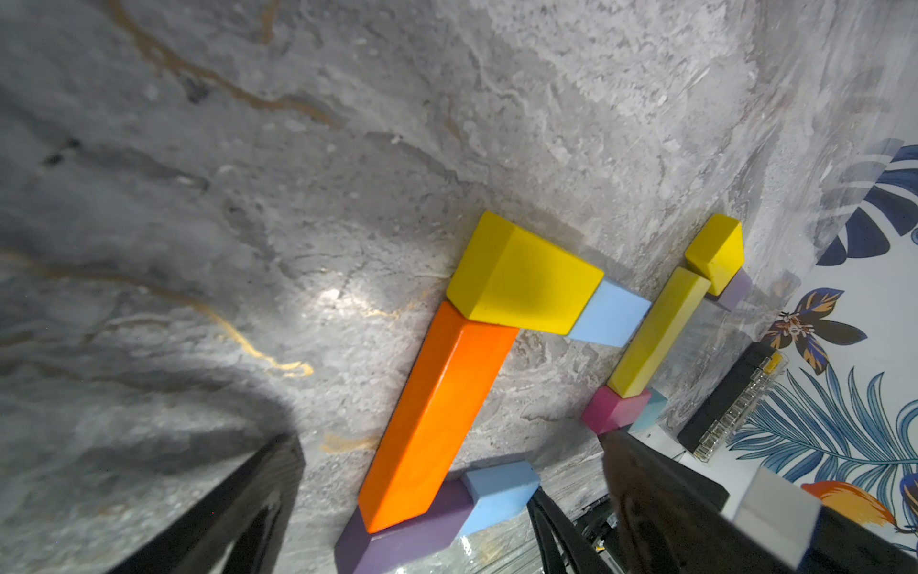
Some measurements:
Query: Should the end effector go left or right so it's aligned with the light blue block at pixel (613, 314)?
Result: Right.
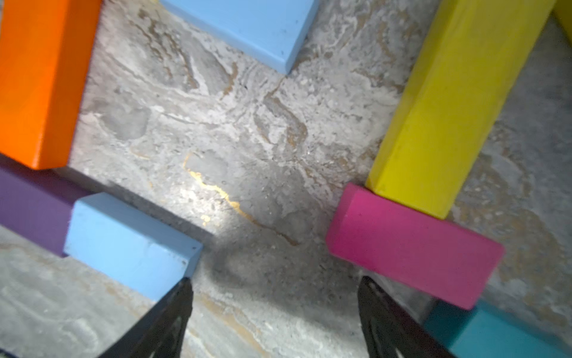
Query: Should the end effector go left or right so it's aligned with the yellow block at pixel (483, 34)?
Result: Right.
